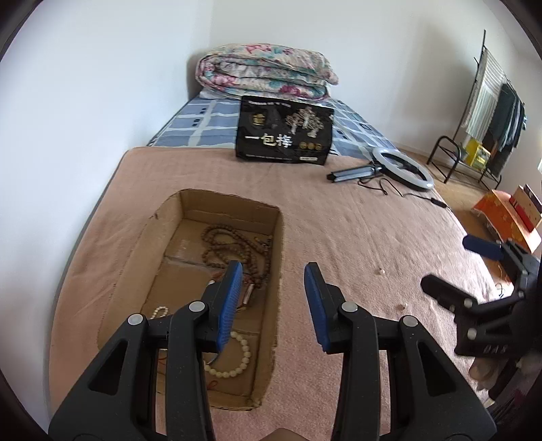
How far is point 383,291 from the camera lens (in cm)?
28.2

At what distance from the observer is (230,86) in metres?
0.891

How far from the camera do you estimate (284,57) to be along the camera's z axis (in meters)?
0.813

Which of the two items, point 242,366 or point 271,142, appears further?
point 271,142

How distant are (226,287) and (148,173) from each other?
0.418m

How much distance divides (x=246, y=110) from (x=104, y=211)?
1.215 ft

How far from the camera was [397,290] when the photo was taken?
0.934 ft

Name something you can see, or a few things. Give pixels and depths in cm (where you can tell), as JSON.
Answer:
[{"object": "brown bead necklace", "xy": [234, 244]}, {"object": "cardboard box", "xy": [271, 221], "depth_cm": 31.0}]

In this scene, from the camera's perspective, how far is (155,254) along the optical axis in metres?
0.252

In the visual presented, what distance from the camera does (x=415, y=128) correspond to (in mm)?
1602

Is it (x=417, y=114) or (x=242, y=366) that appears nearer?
(x=242, y=366)

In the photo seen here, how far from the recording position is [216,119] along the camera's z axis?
72.0 cm

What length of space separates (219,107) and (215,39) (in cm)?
76.0

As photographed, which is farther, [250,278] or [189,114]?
[189,114]

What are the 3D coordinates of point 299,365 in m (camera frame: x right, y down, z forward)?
(0.033, 0.180, 0.199)

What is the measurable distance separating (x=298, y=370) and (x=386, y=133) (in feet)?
6.701

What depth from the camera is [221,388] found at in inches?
6.41

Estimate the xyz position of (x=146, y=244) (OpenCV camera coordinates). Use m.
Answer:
(-0.161, 0.039, 0.234)
